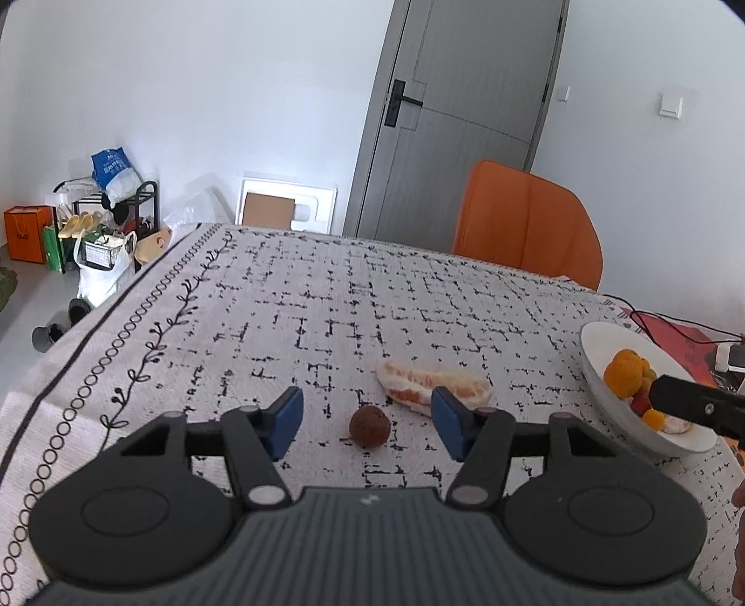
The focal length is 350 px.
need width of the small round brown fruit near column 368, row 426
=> Roughly 0.9 inches.
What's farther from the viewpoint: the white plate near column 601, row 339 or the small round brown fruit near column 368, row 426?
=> The white plate is the farther one.
